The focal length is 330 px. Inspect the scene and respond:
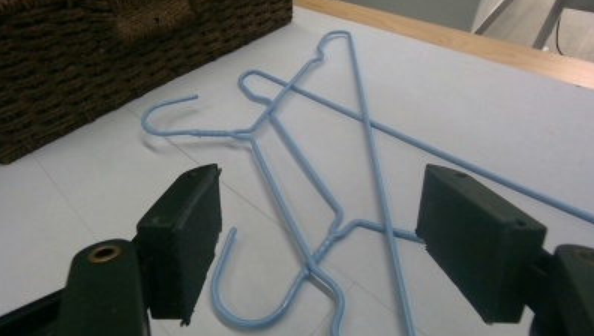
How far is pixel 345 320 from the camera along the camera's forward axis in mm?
179

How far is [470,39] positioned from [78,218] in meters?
0.478

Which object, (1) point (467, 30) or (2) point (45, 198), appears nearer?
(2) point (45, 198)

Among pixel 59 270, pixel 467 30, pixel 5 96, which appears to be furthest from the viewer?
pixel 467 30

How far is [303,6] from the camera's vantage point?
0.522 metres

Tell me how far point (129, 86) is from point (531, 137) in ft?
1.217

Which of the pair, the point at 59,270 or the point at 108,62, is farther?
the point at 108,62

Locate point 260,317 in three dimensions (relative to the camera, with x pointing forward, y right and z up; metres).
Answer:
(0.182, -0.021, -0.084)

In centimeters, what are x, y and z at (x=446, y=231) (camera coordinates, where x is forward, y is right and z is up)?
(8.9, 4.1, -1.7)

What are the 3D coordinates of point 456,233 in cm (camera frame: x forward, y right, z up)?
(8.5, 4.1, -1.7)

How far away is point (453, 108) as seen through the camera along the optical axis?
0.301 meters

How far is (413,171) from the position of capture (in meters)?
0.251

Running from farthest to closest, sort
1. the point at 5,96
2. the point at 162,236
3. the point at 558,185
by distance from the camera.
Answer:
1. the point at 5,96
2. the point at 558,185
3. the point at 162,236

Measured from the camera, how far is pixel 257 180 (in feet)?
0.830

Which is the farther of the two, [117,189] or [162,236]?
[117,189]

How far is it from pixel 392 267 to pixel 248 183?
0.392 feet

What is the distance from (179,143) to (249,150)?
66 mm

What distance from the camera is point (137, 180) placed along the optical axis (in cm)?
25.9

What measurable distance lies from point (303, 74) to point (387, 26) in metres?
0.189

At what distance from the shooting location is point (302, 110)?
0.311 meters

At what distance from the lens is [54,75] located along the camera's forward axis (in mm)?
276

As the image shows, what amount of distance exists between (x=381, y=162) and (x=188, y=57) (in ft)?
0.799

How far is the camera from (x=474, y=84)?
324mm
